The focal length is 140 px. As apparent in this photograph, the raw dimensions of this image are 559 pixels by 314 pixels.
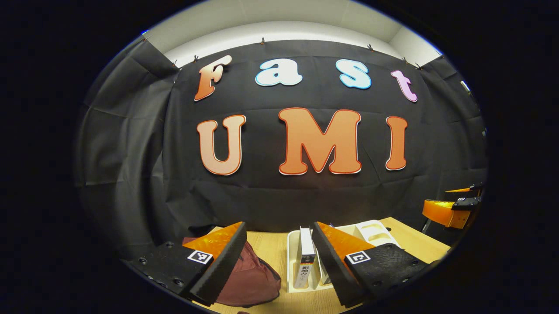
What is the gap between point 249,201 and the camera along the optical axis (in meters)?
0.663

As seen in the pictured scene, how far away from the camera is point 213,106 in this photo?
627 millimetres

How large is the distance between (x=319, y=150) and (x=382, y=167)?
13.49 inches

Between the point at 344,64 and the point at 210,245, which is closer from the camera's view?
the point at 210,245

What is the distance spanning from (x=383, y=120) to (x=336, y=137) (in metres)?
0.292

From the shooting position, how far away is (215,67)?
605 millimetres

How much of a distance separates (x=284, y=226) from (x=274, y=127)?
574 mm

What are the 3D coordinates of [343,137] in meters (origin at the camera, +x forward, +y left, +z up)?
(0.549, -0.283, 0.116)

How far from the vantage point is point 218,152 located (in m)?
0.644

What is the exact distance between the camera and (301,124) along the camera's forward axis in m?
0.569

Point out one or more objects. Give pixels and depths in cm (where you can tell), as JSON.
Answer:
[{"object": "maroon schoolbag", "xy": [253, 279]}, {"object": "wooden table", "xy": [270, 248], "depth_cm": 57.1}, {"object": "white bookshelf", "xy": [371, 231], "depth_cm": 40.0}, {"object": "book", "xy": [307, 261], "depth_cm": 30.7}]

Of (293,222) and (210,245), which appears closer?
(210,245)

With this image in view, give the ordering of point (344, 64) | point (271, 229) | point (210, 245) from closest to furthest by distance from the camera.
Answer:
point (210, 245) < point (344, 64) < point (271, 229)

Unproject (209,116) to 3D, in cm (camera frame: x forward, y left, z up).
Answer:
(63.6, 35.2, 26.4)

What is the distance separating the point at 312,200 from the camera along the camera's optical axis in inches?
25.12

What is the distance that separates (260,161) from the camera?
2.034 feet

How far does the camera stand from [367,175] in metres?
0.557

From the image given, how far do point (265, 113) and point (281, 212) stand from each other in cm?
54.5
